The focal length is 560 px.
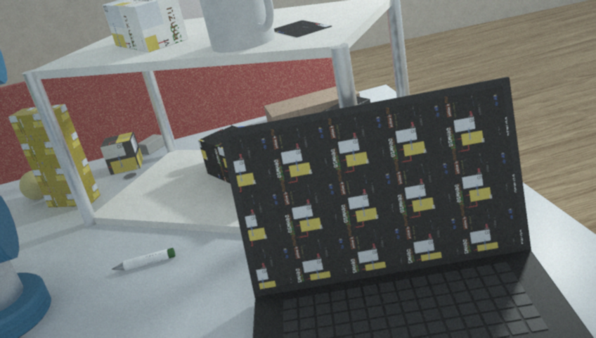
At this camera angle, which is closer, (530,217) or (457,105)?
(457,105)

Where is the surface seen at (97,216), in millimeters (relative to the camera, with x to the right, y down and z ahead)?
(-340, 80, 948)

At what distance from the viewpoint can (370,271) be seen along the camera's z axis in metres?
0.668

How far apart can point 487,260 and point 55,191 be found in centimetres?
76.3

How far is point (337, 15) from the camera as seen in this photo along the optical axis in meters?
0.784

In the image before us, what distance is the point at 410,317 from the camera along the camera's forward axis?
0.595 m

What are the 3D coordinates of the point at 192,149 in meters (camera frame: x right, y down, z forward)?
(-0.220, -0.040, 1.171)

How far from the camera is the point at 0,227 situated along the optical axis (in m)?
0.686

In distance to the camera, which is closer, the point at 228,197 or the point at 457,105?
the point at 457,105

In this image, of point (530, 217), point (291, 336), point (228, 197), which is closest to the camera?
point (291, 336)

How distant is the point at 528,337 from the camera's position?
0.542 meters

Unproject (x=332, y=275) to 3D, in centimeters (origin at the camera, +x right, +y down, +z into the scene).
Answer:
(4.2, 12.7, 67.0)

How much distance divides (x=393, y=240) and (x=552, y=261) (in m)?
0.185

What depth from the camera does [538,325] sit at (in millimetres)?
552

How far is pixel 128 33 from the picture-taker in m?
0.830

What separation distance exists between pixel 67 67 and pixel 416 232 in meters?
0.545

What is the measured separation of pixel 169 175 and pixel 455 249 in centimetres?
57.8

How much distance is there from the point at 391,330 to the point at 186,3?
1890 millimetres

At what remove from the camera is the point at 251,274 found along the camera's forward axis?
672mm

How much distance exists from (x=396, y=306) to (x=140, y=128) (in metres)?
1.104

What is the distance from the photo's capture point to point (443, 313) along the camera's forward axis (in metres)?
0.592

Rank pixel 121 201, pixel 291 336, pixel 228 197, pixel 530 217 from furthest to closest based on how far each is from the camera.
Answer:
1. pixel 121 201
2. pixel 228 197
3. pixel 530 217
4. pixel 291 336

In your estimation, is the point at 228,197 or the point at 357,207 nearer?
the point at 357,207
